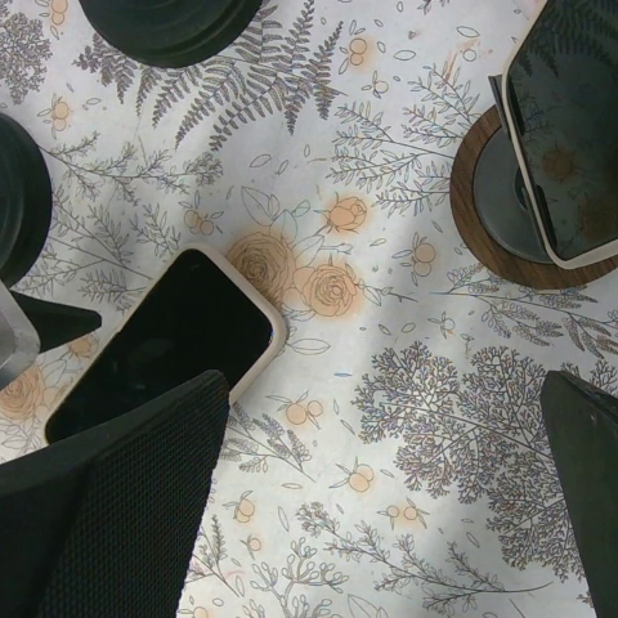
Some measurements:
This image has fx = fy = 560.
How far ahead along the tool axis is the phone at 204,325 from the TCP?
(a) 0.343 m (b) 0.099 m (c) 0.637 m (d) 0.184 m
(b) 0.099 m
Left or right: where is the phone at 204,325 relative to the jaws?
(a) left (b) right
(a) left
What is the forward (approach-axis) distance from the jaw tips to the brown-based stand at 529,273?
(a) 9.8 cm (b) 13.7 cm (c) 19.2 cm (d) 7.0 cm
(a) 9.8 cm
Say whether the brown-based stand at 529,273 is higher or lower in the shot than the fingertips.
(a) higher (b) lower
(a) higher
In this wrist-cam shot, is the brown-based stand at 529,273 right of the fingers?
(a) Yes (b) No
(a) Yes
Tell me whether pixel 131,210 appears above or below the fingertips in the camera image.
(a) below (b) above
(b) above
